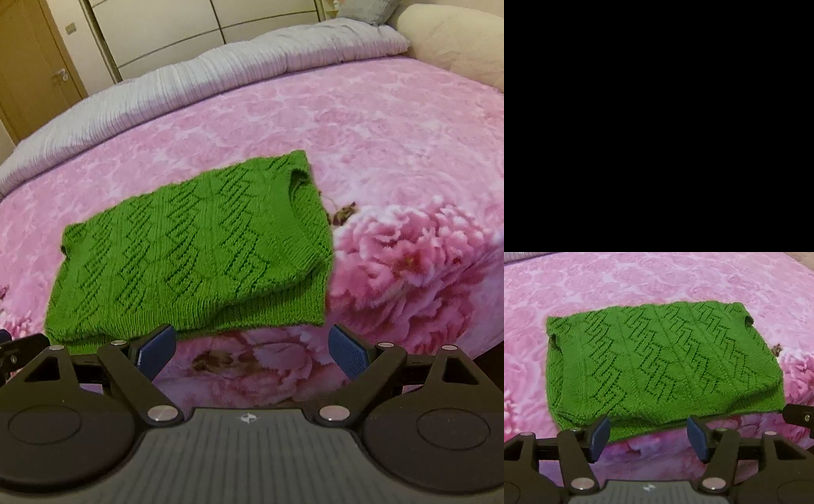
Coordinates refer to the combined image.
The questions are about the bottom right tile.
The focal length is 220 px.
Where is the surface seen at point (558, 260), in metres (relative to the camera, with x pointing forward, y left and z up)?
(0.724, 0.391, 0.458)

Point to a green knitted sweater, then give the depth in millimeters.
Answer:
(656, 365), 322 millimeters

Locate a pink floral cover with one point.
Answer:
(683, 278)

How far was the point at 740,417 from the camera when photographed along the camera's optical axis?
30.7 cm

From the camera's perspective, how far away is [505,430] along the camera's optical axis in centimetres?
25.4

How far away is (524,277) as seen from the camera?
0.63 metres

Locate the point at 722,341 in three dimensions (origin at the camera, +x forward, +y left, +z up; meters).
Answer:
(0.368, -0.109, 0.060)

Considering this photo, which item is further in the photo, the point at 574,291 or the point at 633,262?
the point at 633,262

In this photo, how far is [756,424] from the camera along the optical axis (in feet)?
1.11

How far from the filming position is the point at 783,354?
0.39 m

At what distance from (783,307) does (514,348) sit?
66.7cm

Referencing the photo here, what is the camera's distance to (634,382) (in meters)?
0.30

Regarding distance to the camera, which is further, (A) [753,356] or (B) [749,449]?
(A) [753,356]

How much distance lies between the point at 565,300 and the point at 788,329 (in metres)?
0.56

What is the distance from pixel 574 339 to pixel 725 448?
1.102 feet

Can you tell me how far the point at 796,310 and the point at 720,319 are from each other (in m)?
0.31

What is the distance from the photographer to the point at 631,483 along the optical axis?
0.06 metres

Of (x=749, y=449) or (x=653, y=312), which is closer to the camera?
(x=749, y=449)

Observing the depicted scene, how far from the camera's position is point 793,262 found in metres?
0.89
